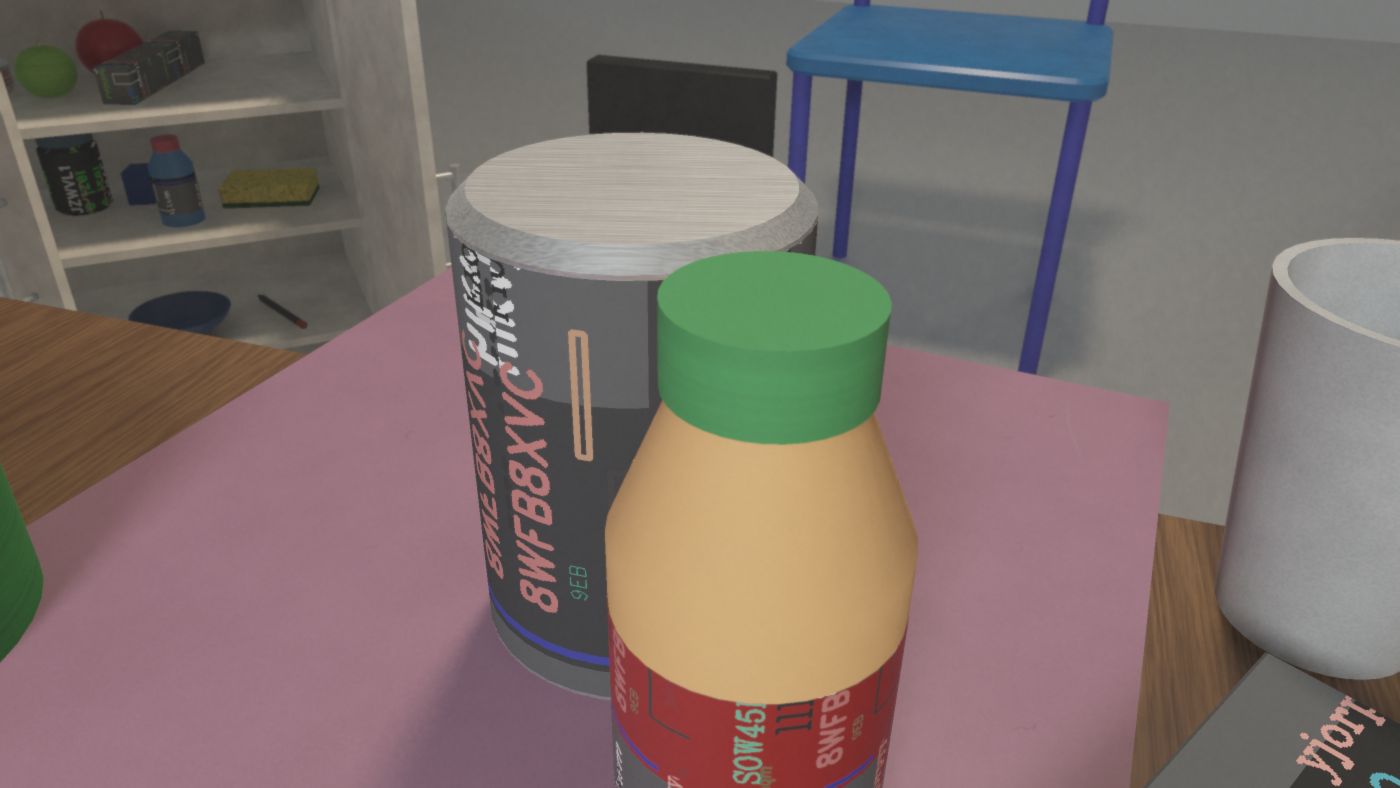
Looking through the camera, the spot at pixel x=1298, y=75 is about 3342 mm away.
The distance from the camera to the bottle near x=761, y=537 is 131 mm.
From the lens, the spot at pixel x=684, y=405 is about 131 mm away.
In camera coordinates, the spot at pixel x=1285, y=605 has a depth of 242 mm.
Measured in 3D, the distance from the bottle near x=761, y=537 to the spot at pixel x=706, y=685 is 24 mm.
Depth-wise, of the spot at pixel x=53, y=203 and the spot at pixel x=1231, y=373, the nearer is the spot at pixel x=53, y=203.
The distance of the spot at pixel x=53, y=203 from the spot at pixel x=1298, y=75 is about 3497 mm.
